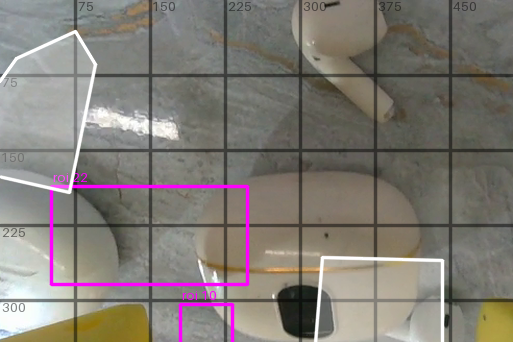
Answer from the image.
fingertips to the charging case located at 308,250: 1.9 cm.
